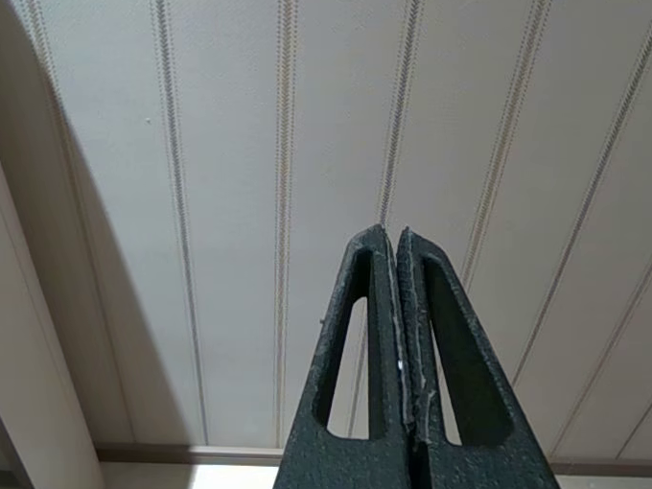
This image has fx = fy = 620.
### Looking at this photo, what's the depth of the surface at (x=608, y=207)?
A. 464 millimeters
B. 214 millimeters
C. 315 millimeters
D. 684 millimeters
D

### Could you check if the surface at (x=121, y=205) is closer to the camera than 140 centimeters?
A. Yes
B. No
A

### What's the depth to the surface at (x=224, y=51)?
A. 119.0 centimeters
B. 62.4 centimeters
B

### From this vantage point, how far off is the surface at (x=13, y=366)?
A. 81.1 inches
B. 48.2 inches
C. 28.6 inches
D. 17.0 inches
C

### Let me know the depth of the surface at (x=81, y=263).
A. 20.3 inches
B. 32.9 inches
B

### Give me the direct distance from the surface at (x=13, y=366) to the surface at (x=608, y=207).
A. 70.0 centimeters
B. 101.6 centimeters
A

